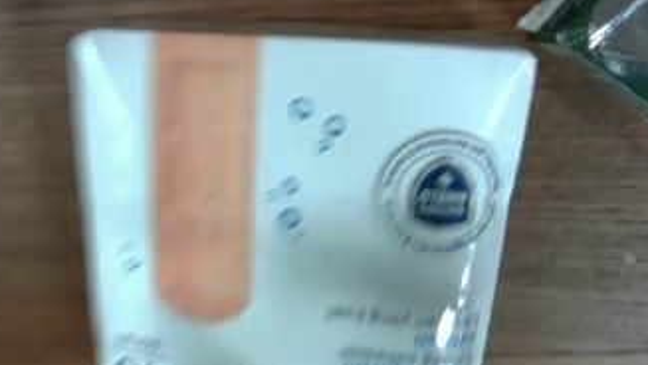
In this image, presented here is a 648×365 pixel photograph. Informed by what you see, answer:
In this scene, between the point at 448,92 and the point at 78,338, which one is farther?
the point at 78,338

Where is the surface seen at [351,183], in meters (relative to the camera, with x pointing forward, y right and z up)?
(0.113, 0.005, 0.000)

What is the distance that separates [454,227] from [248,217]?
3.6 cm

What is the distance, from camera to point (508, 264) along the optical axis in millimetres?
162

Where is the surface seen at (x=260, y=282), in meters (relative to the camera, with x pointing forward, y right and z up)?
(0.118, -0.012, -0.018)

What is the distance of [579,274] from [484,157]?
67mm

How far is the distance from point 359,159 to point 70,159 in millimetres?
84

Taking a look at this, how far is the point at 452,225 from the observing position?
115 mm

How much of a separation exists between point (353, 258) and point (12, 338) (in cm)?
11.2

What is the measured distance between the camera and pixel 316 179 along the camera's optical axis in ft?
0.369

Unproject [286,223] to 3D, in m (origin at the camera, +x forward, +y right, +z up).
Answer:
(0.115, -0.007, -0.007)

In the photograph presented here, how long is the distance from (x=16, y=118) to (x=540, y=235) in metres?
0.132

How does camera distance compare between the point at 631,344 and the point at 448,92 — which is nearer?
the point at 448,92

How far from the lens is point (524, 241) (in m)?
0.160

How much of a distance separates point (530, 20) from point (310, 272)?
0.071m

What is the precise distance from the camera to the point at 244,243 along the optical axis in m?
0.116

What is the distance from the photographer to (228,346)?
122mm

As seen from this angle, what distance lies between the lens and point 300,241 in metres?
0.116

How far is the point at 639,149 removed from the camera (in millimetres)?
153

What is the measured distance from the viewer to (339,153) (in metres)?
0.111
